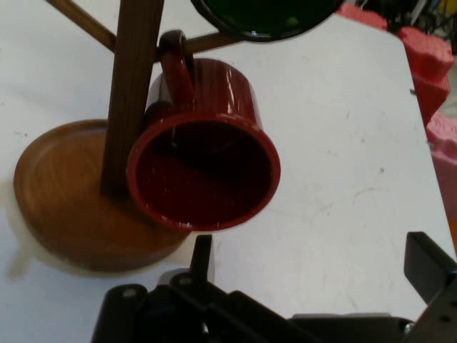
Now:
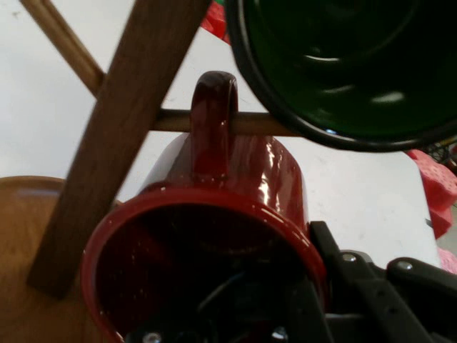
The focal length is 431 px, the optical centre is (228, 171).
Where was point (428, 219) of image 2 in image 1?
[412, 88]
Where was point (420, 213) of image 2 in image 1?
[405, 86]
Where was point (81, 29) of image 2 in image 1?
out of view
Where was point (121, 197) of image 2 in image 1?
hidden
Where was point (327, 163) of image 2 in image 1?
[314, 62]
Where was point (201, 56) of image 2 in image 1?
out of view
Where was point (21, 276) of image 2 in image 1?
[93, 189]
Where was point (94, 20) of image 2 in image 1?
out of view
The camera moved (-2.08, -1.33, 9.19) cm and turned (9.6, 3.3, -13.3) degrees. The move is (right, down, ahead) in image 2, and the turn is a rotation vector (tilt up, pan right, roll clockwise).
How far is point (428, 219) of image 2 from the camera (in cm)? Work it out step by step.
In image 1: (412, 88)
Lens distortion: small
With the camera's turn undone = (412, 88) rotated by (-9.6, -3.3, 13.3) degrees = (387, 202)
Parallax in x = 387 - 428 = -41 px
Pixels from centre = 387 - 228 = 159 px
Depth = (focal length × move right - pixels from centre × move ahead) / parallax = (431 × (-2.08) - 159 × 9.19) / (-41) = (-896.48 - 1461.21) / (-41) = -2357.69 / (-41) = 57.5 cm
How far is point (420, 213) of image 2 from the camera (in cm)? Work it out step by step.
In image 1: (405, 86)
Lens distortion: small
With the camera's turn undone = (405, 86) rotated by (-9.6, -3.3, 13.3) degrees = (381, 198)
Parallax in x = 381 - 420 = -39 px
Pixels from centre = 381 - 228 = 153 px
Depth = (focal length × move right - pixels from centre × move ahead) / parallax = (431 × (-2.08) - 153 × 9.19) / (-39) = (-896.48 - 1406.07) / (-39) = -2302.55 / (-39) = 59.0 cm
